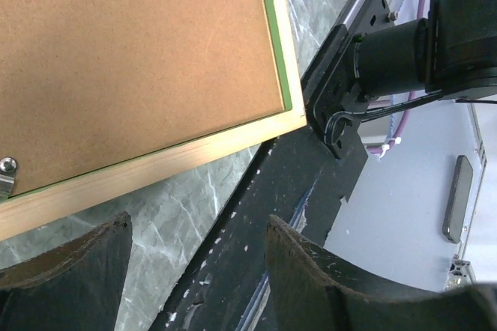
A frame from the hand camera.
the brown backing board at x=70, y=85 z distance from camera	6.0 inches
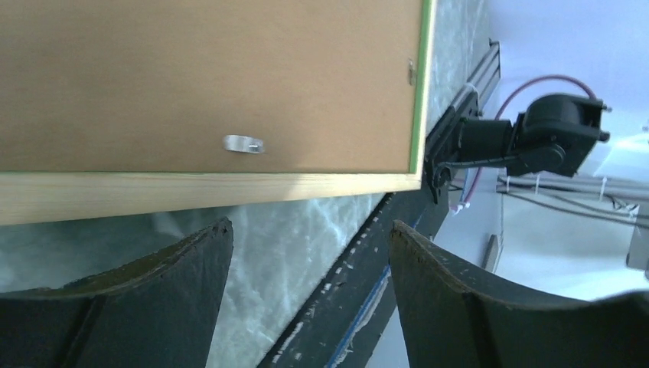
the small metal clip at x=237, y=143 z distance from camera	6.2 inches
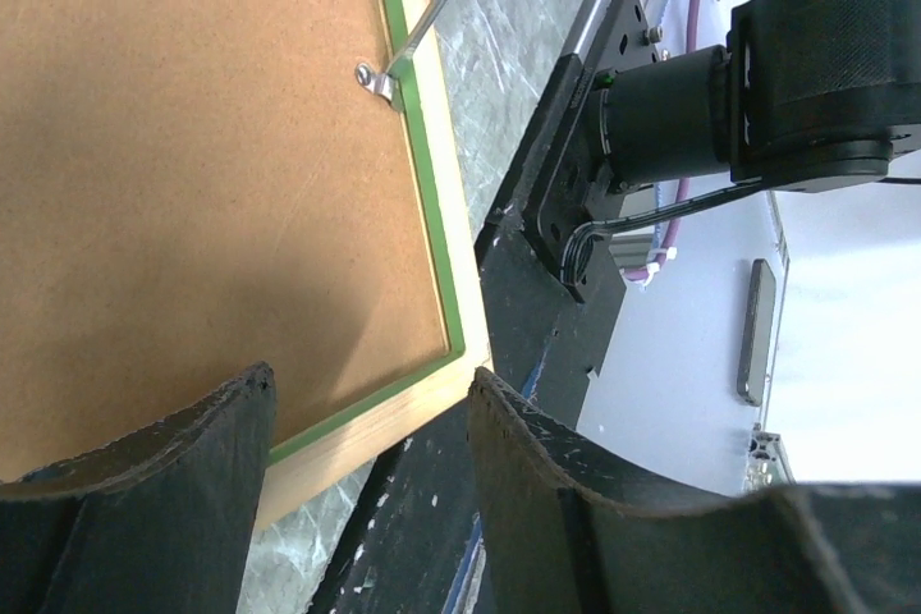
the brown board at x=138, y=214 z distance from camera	5.0 inches
